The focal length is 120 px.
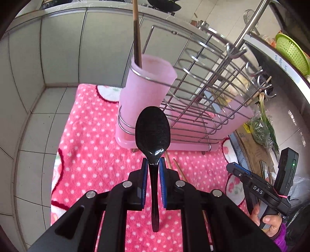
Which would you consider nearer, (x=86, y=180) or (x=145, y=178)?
(x=145, y=178)

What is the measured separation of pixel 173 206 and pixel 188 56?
1072mm

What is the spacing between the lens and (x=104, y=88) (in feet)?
0.966

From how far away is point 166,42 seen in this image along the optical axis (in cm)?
71.9

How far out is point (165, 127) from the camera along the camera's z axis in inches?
5.40

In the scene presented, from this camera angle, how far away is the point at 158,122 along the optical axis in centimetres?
13.7

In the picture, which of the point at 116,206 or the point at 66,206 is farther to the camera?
the point at 66,206

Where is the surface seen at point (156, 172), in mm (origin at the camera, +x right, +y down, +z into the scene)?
(2, 42, 117)

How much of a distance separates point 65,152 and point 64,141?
23 mm

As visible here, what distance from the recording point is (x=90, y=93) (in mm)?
265

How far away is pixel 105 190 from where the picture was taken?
0.580 ft

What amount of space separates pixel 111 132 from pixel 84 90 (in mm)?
145

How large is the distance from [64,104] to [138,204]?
3.348 ft

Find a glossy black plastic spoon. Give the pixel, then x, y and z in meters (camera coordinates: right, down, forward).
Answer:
(153, 131), at (-0.001, 0.000, 0.137)

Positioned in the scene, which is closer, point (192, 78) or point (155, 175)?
point (155, 175)

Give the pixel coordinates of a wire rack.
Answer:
(209, 100)

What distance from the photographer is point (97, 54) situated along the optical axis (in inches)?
26.93

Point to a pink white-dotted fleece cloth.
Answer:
[91,155]

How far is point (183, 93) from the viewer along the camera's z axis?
1.232 metres

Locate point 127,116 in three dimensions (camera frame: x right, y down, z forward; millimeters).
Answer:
(-43, -24, 185)

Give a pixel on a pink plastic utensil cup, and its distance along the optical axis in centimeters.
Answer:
(147, 87), 13.1 centimeters
